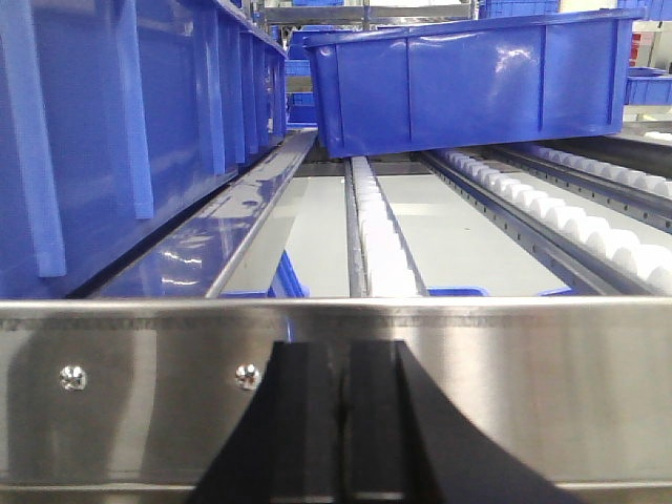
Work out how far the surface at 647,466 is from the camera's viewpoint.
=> 16 cm
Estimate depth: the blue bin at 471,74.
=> 73 cm
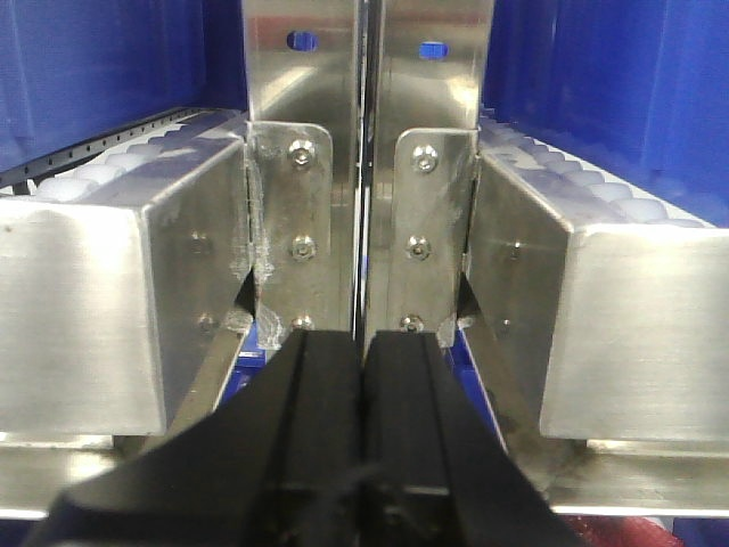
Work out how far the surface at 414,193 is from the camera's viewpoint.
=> 27 cm
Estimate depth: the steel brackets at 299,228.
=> 27 cm
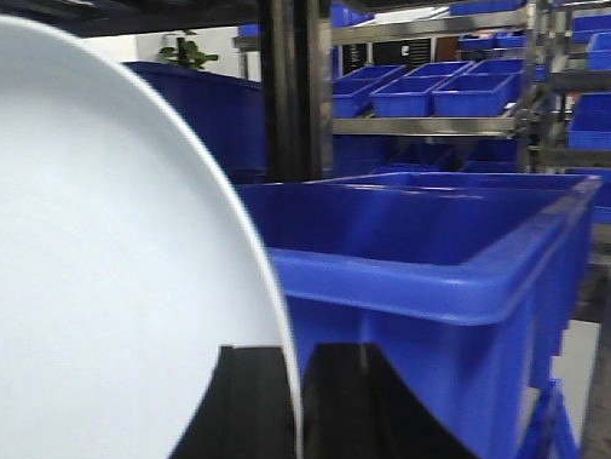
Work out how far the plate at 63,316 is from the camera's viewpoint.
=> 17 cm
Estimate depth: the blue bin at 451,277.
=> 22 cm
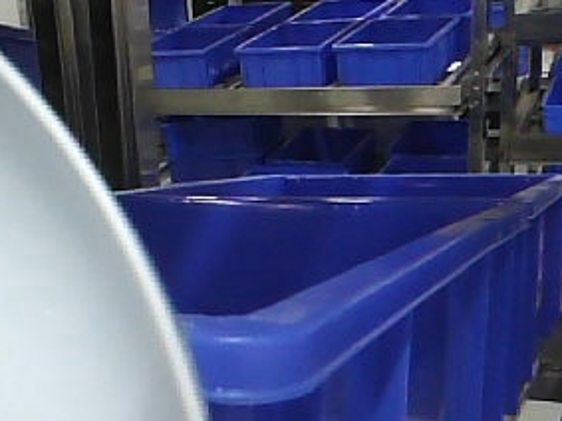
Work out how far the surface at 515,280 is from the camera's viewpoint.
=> 63 cm
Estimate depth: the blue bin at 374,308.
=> 27 cm
